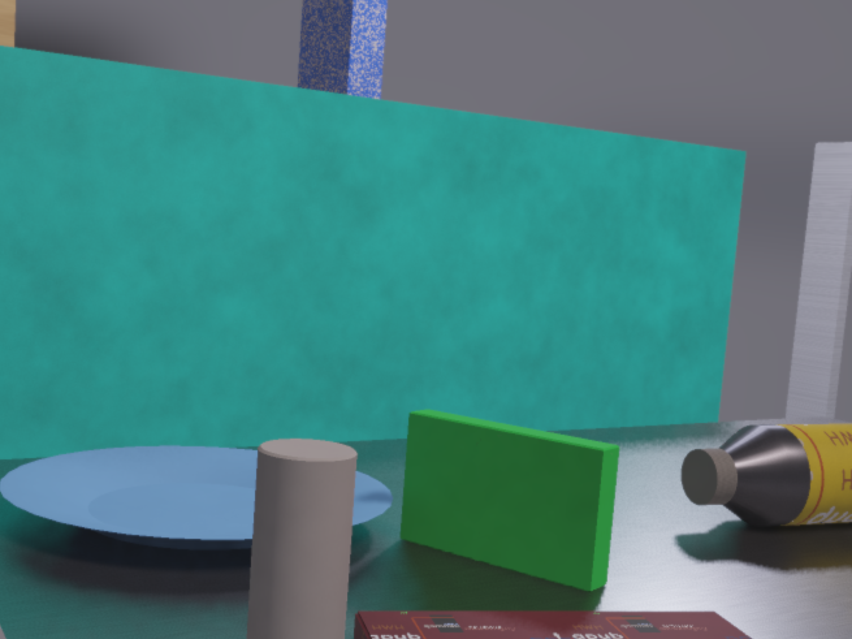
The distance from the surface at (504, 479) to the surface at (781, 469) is 0.18 meters.
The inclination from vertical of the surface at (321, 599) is 0°.
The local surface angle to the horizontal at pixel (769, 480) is 85°.
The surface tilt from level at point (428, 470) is 90°.
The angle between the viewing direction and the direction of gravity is 85°.
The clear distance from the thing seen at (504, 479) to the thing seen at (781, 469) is 0.12 meters.
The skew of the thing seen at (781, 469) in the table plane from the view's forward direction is 64°.
